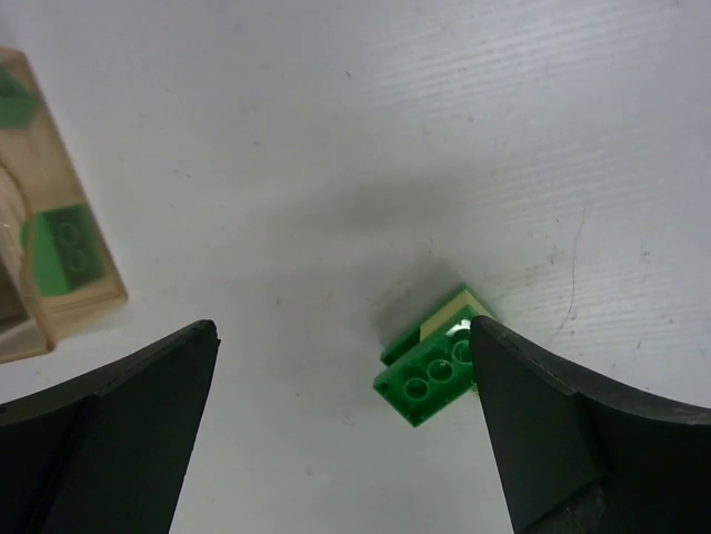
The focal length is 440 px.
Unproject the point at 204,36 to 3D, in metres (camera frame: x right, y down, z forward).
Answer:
(-0.078, -0.119, 0.222)

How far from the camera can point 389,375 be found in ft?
0.711

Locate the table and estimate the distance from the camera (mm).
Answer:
(333, 134), 227 mm

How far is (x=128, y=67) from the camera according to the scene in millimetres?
233

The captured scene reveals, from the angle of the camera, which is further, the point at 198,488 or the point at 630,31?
the point at 198,488

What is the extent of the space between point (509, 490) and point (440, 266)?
0.457 ft

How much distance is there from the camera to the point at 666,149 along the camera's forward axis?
204mm

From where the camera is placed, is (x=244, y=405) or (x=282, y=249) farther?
(x=244, y=405)

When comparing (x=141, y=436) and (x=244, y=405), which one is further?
(x=244, y=405)

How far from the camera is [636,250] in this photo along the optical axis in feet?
0.721

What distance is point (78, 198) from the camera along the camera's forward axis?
260 millimetres

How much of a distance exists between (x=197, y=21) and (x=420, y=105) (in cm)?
12.1

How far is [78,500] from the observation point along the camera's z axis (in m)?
0.075

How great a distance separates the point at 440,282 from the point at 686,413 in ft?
0.575

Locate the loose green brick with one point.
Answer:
(428, 381)

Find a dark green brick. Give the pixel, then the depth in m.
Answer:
(67, 250), 0.242 m

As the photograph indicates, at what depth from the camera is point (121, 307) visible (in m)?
0.280

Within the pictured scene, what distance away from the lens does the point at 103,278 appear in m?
0.270

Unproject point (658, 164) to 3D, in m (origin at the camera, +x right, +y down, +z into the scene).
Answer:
(0.143, -0.050, 0.207)

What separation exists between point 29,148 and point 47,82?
0.041 metres
